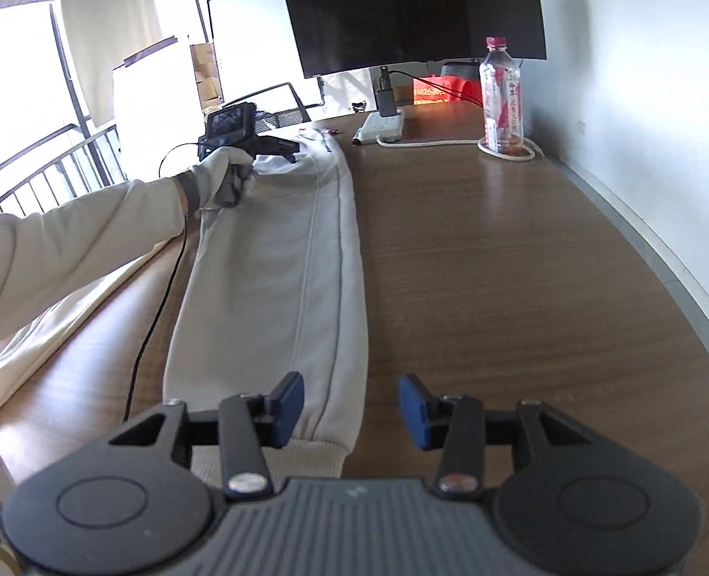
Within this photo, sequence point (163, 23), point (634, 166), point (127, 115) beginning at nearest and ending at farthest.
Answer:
point (634, 166)
point (127, 115)
point (163, 23)

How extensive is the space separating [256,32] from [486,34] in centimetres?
129.4

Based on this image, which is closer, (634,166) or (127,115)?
(634,166)

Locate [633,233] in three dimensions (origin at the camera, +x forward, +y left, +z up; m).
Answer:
(1.426, -1.465, 0.297)

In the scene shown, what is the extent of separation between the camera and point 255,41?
1.655m

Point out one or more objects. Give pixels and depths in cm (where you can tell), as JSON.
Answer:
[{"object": "black cable", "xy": [161, 307]}, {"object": "ribbed ankle cuff", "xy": [303, 455]}, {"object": "dark monitor", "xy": [414, 20], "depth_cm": 146.5}, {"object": "plastic bottle", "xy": [502, 95], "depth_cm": 49.6}, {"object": "cream sleeve", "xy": [64, 250]}, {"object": "brown wooden desk", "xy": [519, 269]}]

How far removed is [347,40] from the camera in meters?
1.560

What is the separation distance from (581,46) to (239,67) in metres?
2.165

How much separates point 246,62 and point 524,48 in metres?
1.603

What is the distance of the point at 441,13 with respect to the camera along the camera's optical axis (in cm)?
142.4

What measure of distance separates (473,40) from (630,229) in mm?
1316

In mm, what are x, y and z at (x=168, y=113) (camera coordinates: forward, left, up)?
(1796, 1153, 1089)

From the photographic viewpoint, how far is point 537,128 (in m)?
2.533

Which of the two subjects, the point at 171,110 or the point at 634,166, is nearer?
the point at 634,166

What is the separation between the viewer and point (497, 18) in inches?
54.91

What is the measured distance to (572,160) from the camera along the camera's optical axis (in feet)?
7.025

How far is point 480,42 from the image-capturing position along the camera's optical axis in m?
1.508

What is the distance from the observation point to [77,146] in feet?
5.068
